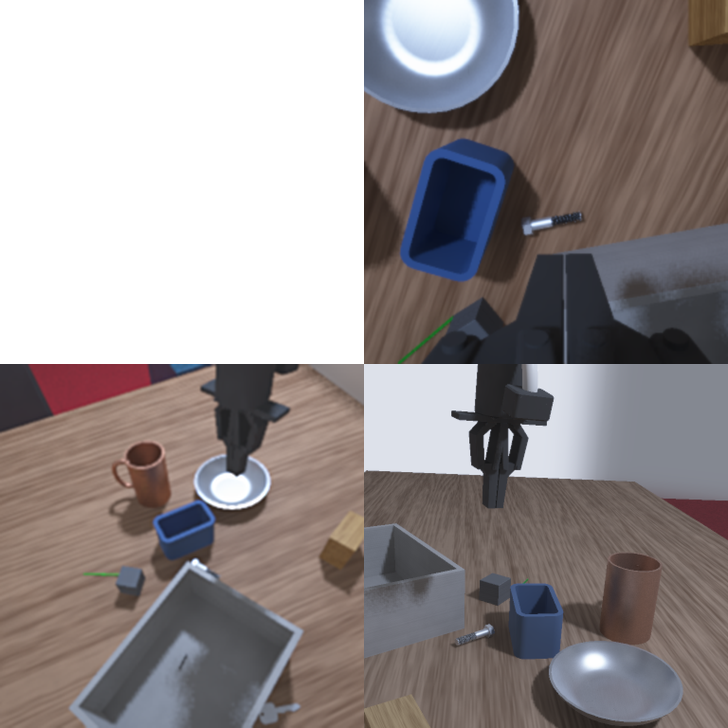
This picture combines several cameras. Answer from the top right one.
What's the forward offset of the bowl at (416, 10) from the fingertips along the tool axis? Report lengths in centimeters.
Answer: Around 18.4 cm forward.
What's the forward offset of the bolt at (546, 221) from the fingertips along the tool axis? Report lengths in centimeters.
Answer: Around 19.0 cm forward.
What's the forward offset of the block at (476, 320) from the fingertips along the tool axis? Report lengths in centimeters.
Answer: Around 17.0 cm forward.
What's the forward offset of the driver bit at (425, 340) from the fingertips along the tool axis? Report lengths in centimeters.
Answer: Around 20.2 cm forward.
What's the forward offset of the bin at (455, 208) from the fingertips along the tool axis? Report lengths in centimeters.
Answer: Around 19.5 cm forward.
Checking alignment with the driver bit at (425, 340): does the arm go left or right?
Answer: left
